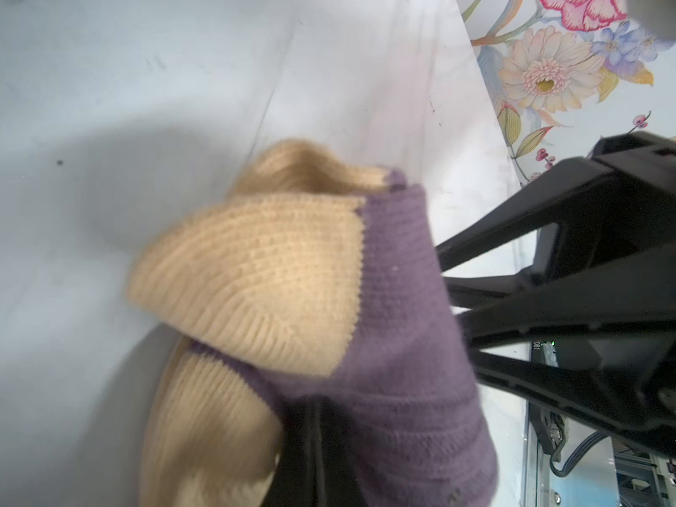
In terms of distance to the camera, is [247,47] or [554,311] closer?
[554,311]

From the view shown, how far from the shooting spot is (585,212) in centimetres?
11.3

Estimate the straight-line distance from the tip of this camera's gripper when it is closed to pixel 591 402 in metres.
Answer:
0.092

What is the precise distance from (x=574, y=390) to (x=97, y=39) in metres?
0.179

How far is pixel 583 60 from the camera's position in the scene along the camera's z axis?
0.454 m

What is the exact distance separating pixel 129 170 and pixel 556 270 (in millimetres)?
158

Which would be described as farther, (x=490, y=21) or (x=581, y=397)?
(x=490, y=21)

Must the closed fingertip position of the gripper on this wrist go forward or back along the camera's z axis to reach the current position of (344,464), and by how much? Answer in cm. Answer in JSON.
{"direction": "back", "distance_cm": 2.8}

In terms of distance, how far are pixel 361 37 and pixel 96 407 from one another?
22.2cm

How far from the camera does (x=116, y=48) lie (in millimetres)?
75

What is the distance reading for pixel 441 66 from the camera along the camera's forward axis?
307 millimetres

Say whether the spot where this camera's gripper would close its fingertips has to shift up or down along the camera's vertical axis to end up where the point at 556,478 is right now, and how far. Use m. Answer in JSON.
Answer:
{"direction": "down", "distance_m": 0.169}

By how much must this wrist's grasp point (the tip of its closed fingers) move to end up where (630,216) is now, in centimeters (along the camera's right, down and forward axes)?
(10.8, -6.1, 1.1)

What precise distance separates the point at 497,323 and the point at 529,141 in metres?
0.569

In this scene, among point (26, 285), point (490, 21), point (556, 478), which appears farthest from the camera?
point (490, 21)

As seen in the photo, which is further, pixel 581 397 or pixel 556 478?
pixel 556 478

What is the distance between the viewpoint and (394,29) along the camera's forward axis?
0.234 m

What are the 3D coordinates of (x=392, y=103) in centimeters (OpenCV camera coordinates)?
(3.8, -10.0, 20.5)

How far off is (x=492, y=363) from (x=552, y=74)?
555mm

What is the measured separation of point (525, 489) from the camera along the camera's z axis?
26.1 centimetres

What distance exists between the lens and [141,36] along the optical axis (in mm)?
81

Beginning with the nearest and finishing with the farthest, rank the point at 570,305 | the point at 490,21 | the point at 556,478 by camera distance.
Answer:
the point at 570,305, the point at 556,478, the point at 490,21

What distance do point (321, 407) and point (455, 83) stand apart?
36.0 centimetres

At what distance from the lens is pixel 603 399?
103 millimetres

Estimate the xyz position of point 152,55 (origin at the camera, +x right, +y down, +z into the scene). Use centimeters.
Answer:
(-5.8, -5.8, 8.2)

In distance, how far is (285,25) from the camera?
13.2 centimetres

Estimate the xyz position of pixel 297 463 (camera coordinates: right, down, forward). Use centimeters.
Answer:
(-1.0, 4.5, 6.6)
